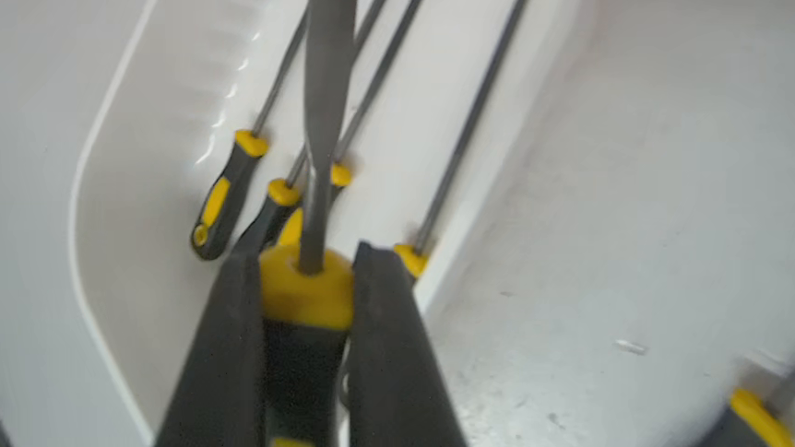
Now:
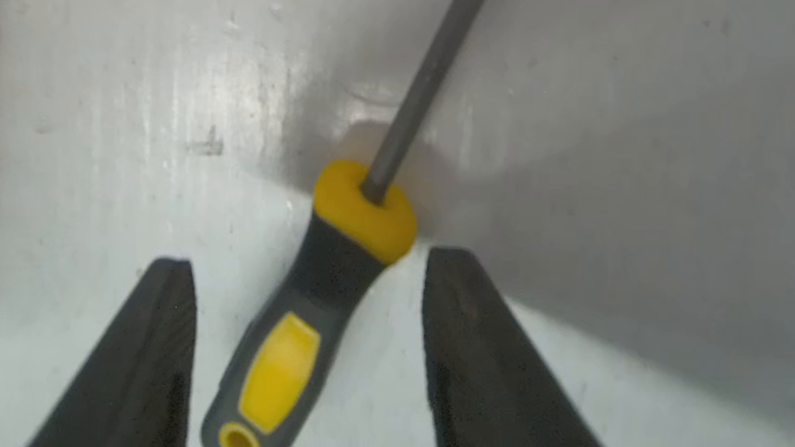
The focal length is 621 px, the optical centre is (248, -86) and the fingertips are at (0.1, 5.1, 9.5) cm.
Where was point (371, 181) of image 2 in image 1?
[771, 405]
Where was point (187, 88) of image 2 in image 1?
[627, 307]
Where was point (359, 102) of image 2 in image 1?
[757, 357]
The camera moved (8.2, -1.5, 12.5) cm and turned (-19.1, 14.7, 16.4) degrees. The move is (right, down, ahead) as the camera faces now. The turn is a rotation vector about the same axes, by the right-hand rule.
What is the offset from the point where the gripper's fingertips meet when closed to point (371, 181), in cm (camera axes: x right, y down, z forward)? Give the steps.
Same point in image 1: (771, 405)
Lens distortion: small, but non-square pixels can throw off triangulation
Depth ~ 9.8 cm
Right of the camera ~ 1.9 cm
Down from the camera ~ 3.9 cm
From the fingertips = (right, down, depth) - fingertips = (1.9, 3.9, 9.8) - (0.1, 5.1, 9.5) = (1.8, -1.2, 0.3) cm
Would closing now pinch that exact spot? maybe
